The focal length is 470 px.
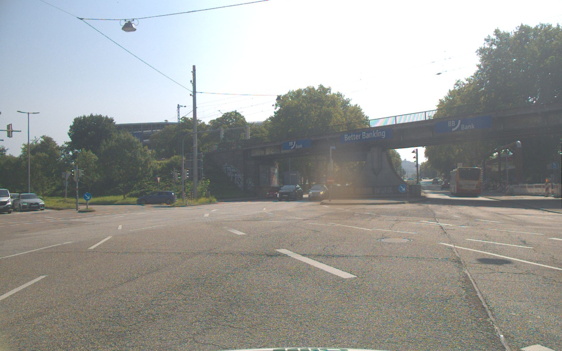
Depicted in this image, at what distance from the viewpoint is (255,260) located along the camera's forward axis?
8462mm

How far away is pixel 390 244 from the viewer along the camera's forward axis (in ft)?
33.2

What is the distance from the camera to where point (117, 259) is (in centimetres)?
931

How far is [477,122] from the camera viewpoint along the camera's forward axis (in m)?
37.5

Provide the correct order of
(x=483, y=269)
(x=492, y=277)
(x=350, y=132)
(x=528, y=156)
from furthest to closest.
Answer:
(x=528, y=156)
(x=350, y=132)
(x=483, y=269)
(x=492, y=277)

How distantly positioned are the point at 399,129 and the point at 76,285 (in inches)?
1549

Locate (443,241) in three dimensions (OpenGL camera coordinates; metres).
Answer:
(3.51, -1.45, -10.50)

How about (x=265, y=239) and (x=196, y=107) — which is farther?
(x=196, y=107)

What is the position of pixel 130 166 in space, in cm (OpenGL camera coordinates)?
(-1977, 74, -6009)

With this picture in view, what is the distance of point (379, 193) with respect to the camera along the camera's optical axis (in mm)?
42873

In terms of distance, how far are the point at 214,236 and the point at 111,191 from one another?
6471 cm

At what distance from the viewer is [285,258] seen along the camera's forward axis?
8.64 meters

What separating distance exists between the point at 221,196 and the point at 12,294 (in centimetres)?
5247

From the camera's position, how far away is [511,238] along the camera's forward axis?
1119 centimetres

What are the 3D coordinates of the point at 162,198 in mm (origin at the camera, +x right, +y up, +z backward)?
(-13164, -2625, -50711)

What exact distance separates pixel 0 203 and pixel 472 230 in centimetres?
3611

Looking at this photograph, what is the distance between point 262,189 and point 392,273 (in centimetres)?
5826

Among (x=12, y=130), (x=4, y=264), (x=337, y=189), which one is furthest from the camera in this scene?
(x=337, y=189)

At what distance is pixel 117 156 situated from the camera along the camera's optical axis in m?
59.8

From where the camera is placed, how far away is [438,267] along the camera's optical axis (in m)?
7.60

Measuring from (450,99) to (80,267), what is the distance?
74.6 m

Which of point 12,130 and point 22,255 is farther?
point 12,130

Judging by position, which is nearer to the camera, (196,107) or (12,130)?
(12,130)
